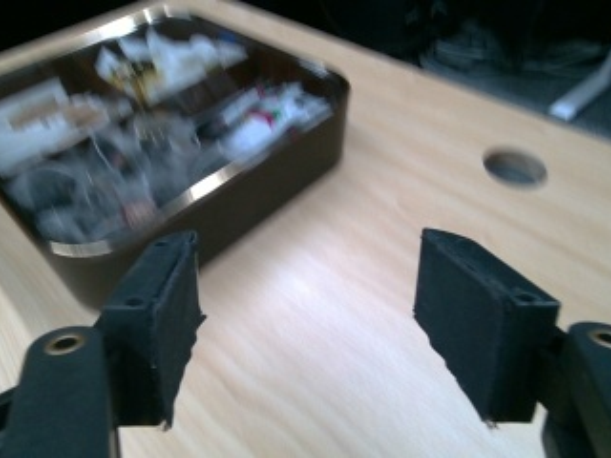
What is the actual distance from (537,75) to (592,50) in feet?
1.149

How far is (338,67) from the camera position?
1.541 feet

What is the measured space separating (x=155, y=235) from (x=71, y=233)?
0.180 ft

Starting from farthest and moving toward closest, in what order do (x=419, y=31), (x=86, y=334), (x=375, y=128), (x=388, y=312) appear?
1. (x=419, y=31)
2. (x=375, y=128)
3. (x=388, y=312)
4. (x=86, y=334)

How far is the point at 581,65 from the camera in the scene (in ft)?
5.972

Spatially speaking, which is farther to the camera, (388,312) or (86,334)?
(388,312)

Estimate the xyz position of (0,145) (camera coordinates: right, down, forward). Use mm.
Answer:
(-220, -60, 282)

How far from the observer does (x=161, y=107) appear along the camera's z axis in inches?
13.18

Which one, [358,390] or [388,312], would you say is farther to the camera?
[388,312]

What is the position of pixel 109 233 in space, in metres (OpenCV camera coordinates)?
(-0.115, 0.003, 0.236)

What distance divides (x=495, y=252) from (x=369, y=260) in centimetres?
8.8

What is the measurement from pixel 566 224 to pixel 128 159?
0.319 metres

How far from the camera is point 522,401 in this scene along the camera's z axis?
75 mm

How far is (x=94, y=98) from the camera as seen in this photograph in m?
0.364

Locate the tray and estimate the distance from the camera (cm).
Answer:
(251, 205), 28.4 cm

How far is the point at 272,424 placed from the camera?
219 millimetres

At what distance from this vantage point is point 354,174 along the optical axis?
1.152 feet

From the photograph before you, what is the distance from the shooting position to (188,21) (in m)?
0.420
